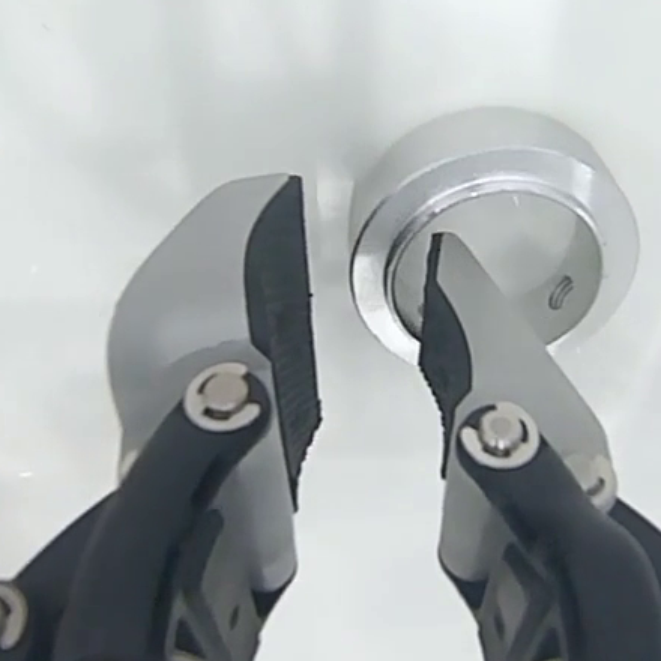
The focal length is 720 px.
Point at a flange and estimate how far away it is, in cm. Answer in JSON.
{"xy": [519, 187], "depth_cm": 11.5}
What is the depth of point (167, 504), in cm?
7.8
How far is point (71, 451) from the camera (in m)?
0.162
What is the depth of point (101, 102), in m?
0.115
